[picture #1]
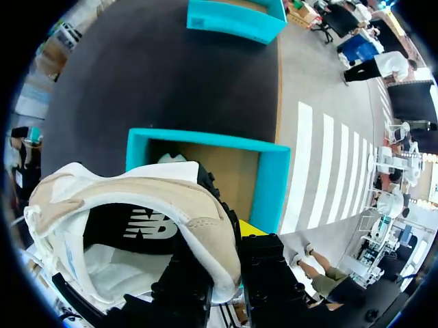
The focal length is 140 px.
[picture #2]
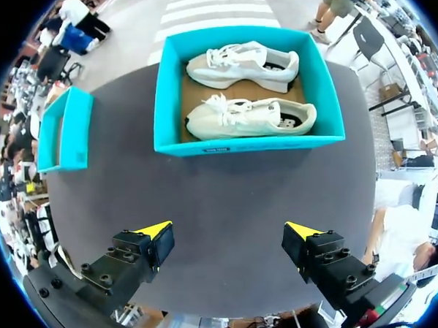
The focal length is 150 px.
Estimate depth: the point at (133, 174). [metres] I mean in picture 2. 0.41 m.
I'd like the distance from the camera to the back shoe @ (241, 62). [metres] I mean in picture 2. 0.28 m.
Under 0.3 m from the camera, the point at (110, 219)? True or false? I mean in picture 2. False.
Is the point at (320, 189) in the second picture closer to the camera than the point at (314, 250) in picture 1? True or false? True.
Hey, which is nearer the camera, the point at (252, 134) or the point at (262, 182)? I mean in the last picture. The point at (252, 134).
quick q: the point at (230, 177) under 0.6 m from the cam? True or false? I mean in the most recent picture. True.
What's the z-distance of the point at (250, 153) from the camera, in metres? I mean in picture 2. 0.38 m.
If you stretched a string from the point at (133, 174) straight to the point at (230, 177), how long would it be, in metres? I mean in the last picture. 0.29 m.
